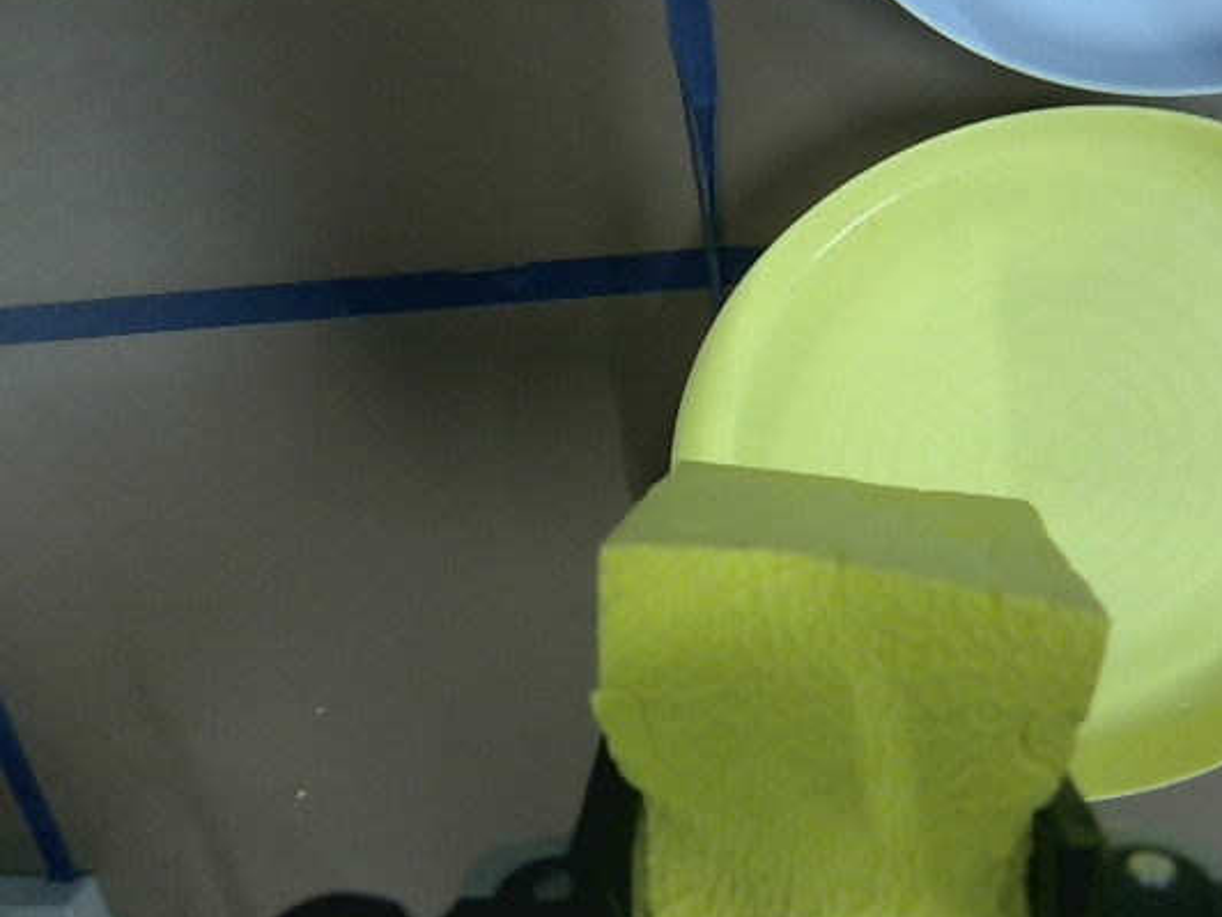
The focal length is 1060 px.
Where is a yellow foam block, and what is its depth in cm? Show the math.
Location: (851, 667)
Edge pixels: (596, 698), (1077, 723)
Span in the image = √((1077 - 596)² + (723 - 698)²) = 482 px
Physical span ≈ 5.5 cm
Distance = focal length · physical span / span in the image = 1060 · 5.5 / 482 = 12.1 cm
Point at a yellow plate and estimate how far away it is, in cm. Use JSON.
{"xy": [1126, 320], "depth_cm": 26.0}
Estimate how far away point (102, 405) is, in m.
0.296
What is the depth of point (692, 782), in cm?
12.5
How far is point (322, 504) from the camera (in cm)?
30.2
